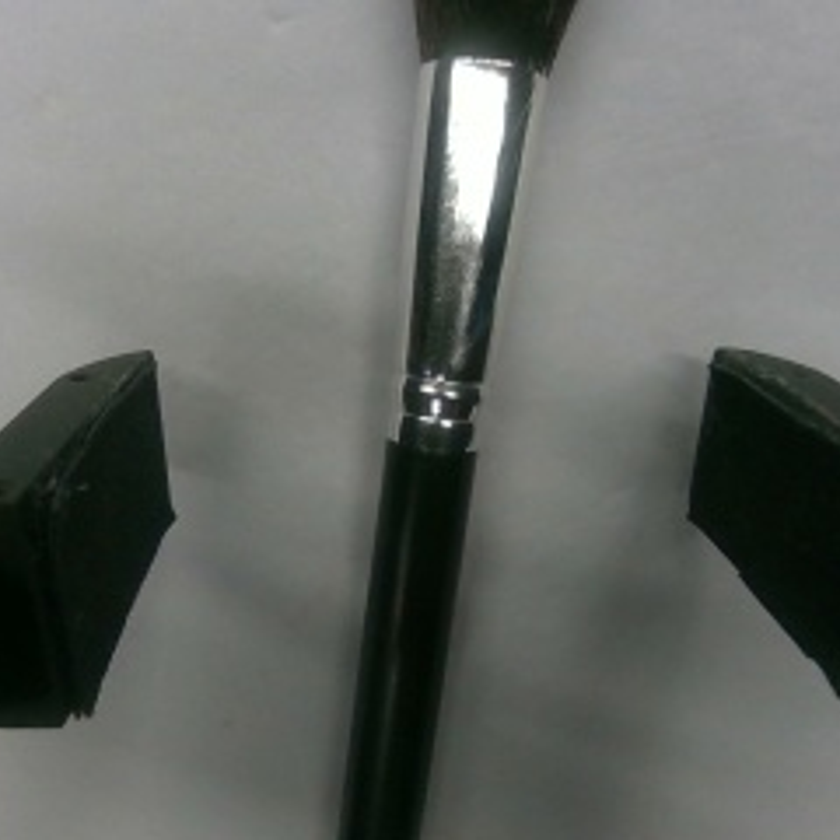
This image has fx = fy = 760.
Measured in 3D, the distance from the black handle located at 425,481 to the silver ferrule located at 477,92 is 4.8 centimetres.
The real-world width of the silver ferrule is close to 1.3 centimetres.
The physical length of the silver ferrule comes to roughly 4.8 centimetres.
